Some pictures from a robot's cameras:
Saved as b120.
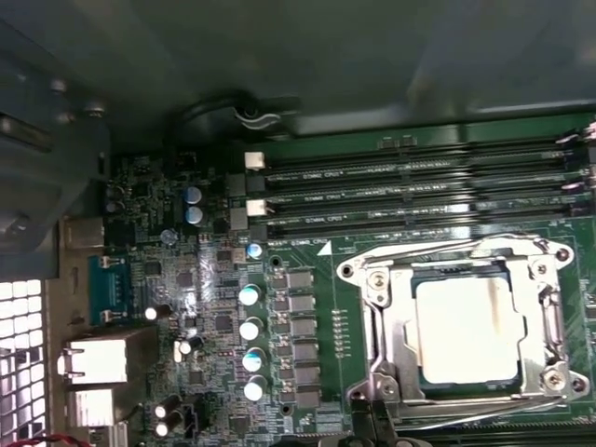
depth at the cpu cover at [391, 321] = 0.16 m.
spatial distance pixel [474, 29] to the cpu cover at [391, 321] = 0.11 m.
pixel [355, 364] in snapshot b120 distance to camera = 0.16 m.
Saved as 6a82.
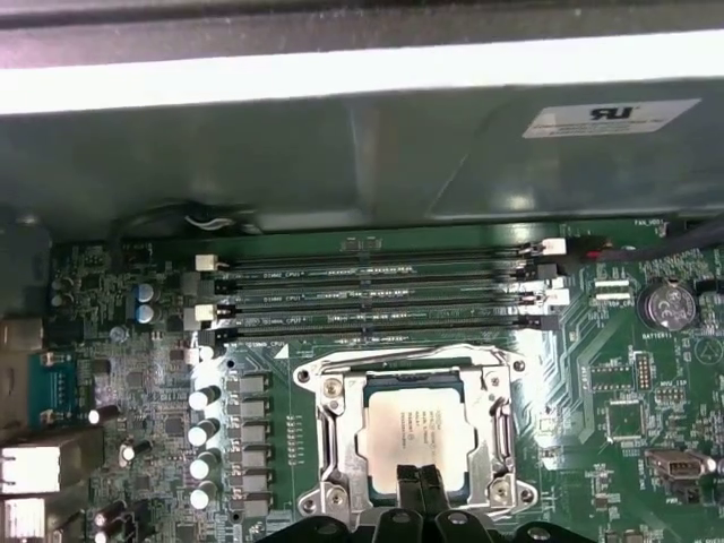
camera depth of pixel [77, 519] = 0.19 m.
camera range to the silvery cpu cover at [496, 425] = 0.19 m.
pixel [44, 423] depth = 0.19 m.
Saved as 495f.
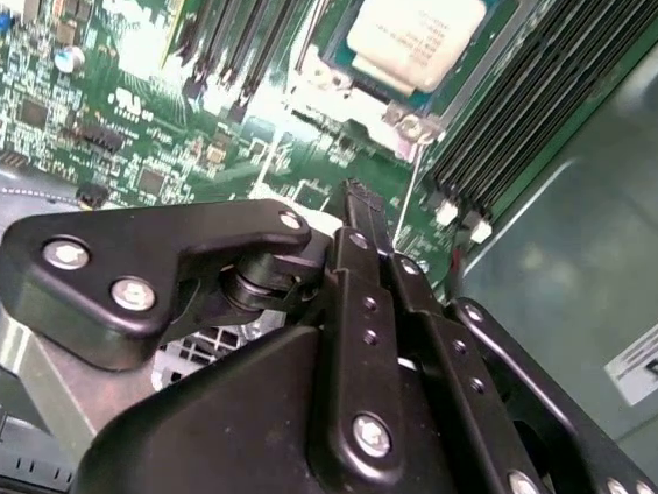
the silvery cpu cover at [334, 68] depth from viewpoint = 0.19 m.
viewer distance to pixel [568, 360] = 0.17 m.
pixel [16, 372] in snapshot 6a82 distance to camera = 0.18 m.
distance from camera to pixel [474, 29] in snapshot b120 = 0.10 m.
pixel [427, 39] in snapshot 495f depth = 0.18 m.
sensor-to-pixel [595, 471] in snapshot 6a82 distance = 0.19 m.
